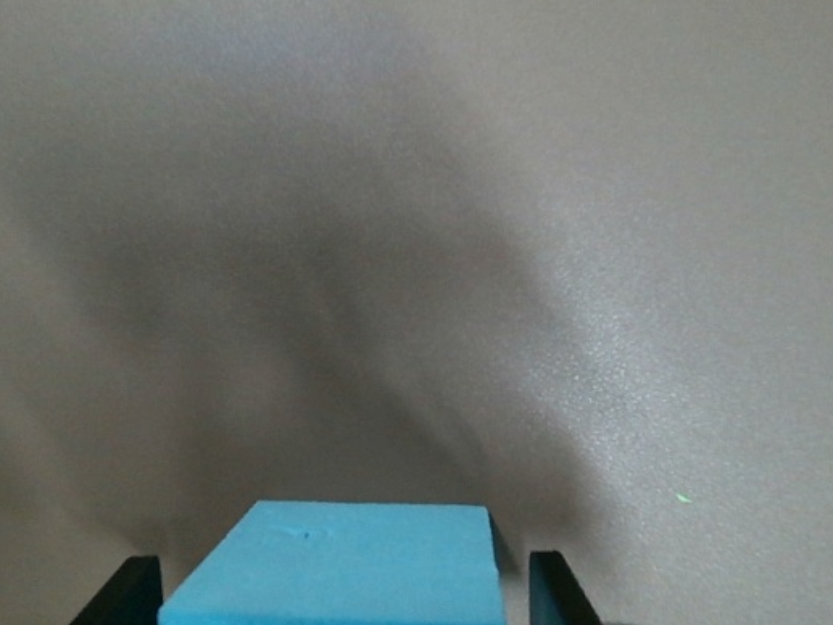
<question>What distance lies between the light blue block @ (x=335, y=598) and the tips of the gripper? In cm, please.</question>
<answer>Around 5.6 centimeters, I'd say.</answer>
